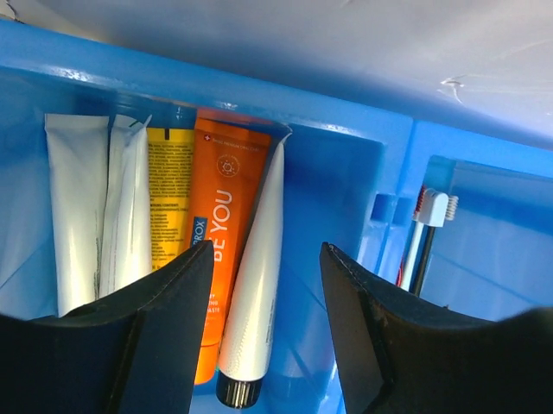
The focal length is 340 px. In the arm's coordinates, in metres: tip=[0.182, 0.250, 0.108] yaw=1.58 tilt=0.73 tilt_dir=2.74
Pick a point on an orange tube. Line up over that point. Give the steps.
Orange tube: pixel (221, 250)
Spot straight below the gripper: (240, 224)
Error right in the picture: about -0.011 m
Error up in the picture: about -0.013 m
Picture right, in the arm's axes = (cos(yaw), sin(yaw)) = (cos(1.58), sin(1.58)) = (-0.009, 1.000)
Picture up, in the arm's axes = (-sin(yaw), cos(yaw)) = (-1.000, -0.009)
Move = error right * picture right + error up * picture up = -0.011 * (-0.009, 1.000) + (-0.013) * (-1.000, -0.009) = (0.013, -0.011) m
Target = tip + move = (0.182, 0.250) + (0.013, -0.011) = (0.195, 0.239) m
Length of the move = sqrt(0.013^2 + (-0.011)^2) = 0.017 m
Lined up already (within 0.02 m)? 0.017 < 0.02, so yes
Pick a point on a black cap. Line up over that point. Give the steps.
Black cap: pixel (238, 392)
Spot straight below the gripper: (240, 224)
Error right in the picture: about -0.008 m
Error up in the picture: about -0.093 m
Picture right, in the arm's axes = (cos(yaw), sin(yaw)) = (cos(1.58), sin(1.58)) = (-0.009, 1.000)
Picture up, in the arm's axes = (-sin(yaw), cos(yaw)) = (-1.000, -0.009)
Move = error right * picture right + error up * picture up = -0.008 * (-0.009, 1.000) + (-0.093) * (-1.000, -0.009) = (0.093, -0.007) m
Target = tip + move = (0.182, 0.250) + (0.093, -0.007) = (0.275, 0.243) m
Length of the move = sqrt(0.093^2 + (-0.007)^2) = 0.093 m
Lined up already (within 0.02 m)? 0.093 >= 0.02, so no
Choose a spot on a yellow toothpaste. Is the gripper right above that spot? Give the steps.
Yellow toothpaste: pixel (168, 203)
Spot straight below the gripper: (240, 224)
Error right in the picture: about -0.037 m
Error up in the picture: about 0.011 m
Picture right, in the arm's axes = (cos(yaw), sin(yaw)) = (cos(1.58), sin(1.58)) = (-0.009, 1.000)
Picture up, in the arm's axes = (-sin(yaw), cos(yaw)) = (-1.000, -0.009)
Move = error right * picture right + error up * picture up = -0.037 * (-0.009, 1.000) + 0.011 * (-1.000, -0.009) = (-0.011, -0.037) m
Target = tip + move = (0.182, 0.250) + (-0.011, -0.037) = (0.171, 0.213) m
Length of the move = sqrt((-0.011)^2 + (-0.037)^2) = 0.039 m
Lined up (within 0.02 m)? 0.039 >= 0.02, so no
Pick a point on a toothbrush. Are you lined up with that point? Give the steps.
Toothbrush: pixel (428, 227)
Spot straight below the gripper: (240, 224)
Error right in the picture: about 0.164 m
Error up in the picture: about -0.024 m
Picture right, in the arm's axes = (cos(yaw), sin(yaw)) = (cos(1.58), sin(1.58)) = (-0.009, 1.000)
Picture up, in the arm's axes = (-sin(yaw), cos(yaw)) = (-1.000, -0.009)
Move = error right * picture right + error up * picture up = 0.164 * (-0.009, 1.000) + (-0.024) * (-1.000, -0.009) = (0.023, 0.164) m
Target = tip + move = (0.182, 0.250) + (0.023, 0.164) = (0.205, 0.414) m
Length of the move = sqrt(0.023^2 + 0.164^2) = 0.166 m
Lined up (within 0.02 m)? 0.166 >= 0.02, so no
